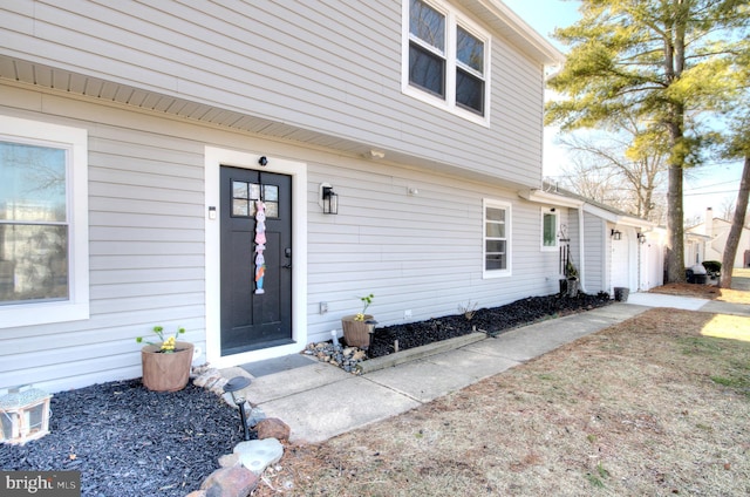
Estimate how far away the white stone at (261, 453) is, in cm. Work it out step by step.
Edge pixels: (233, 452), (283, 452)
Real size ~ 32.7 cm
Size in pixels = 283 - 233 = 50 px
Focal length ~ 380 px
Depth = focal length * real size / size in pixels = 380 * 32.7 / 50 = 248.5 cm
